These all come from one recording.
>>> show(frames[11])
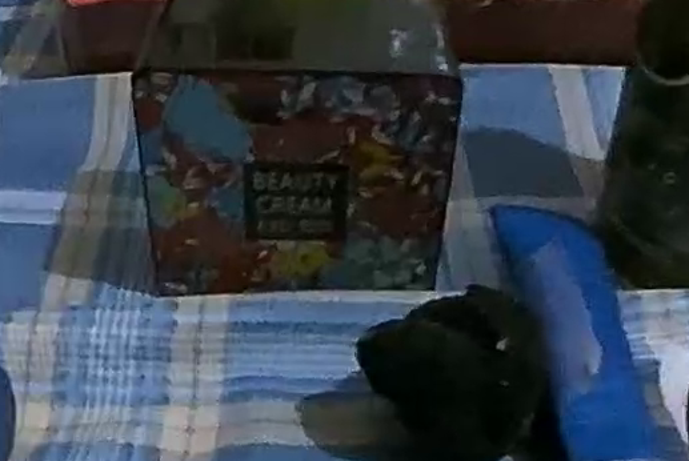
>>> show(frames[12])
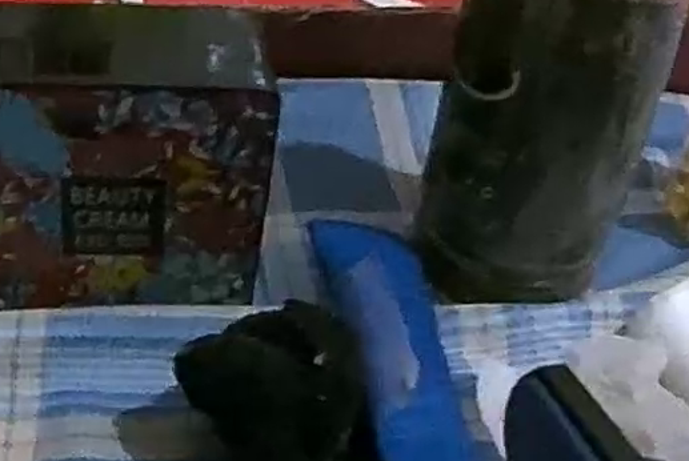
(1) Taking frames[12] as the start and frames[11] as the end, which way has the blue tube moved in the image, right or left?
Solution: right
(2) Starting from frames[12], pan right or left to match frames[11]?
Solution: left
